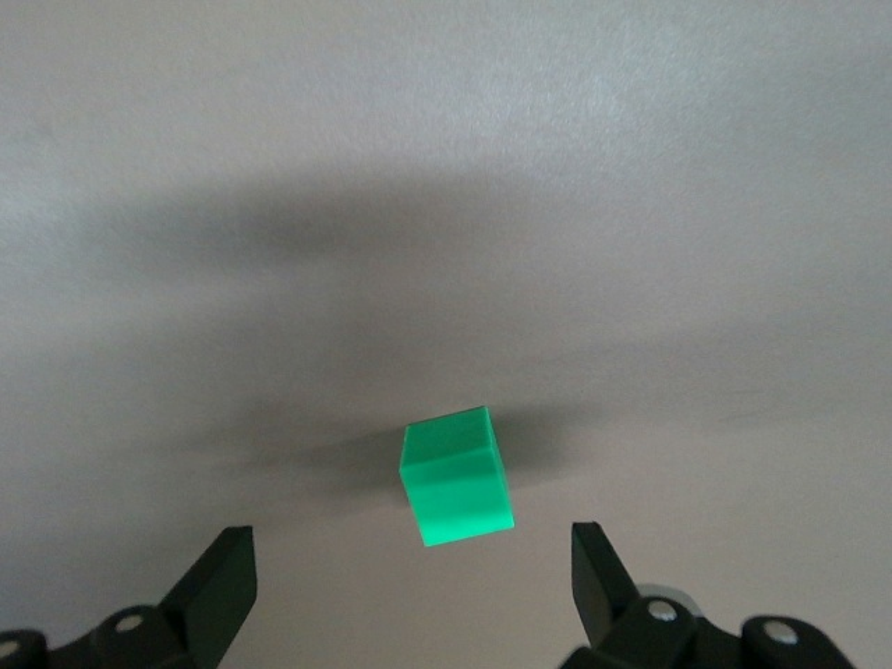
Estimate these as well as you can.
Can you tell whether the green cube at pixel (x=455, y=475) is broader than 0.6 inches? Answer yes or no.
Yes

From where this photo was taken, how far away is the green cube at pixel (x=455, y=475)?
It's about 19.1 centimeters away.

